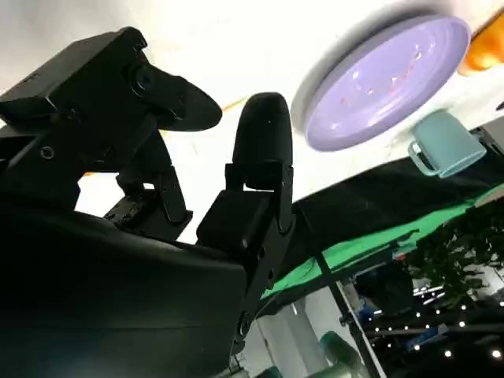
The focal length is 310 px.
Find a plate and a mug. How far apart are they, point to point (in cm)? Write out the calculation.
Plate: at (386, 79), depth: about 35.9 cm
Mug: at (445, 145), depth: about 50.4 cm
Difference in the image plane: about 17.0 cm
Depth difference = 50.4 - 35.9 = 14.5 cm
Straight-line distance = sqrt(difference in the image plane^2 + depth difference^2) = sqrt(17.0^2 + 14.5^2) = 22.3 cm
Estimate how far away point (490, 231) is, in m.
3.663
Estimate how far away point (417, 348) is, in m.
5.024
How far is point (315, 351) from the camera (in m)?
1.958
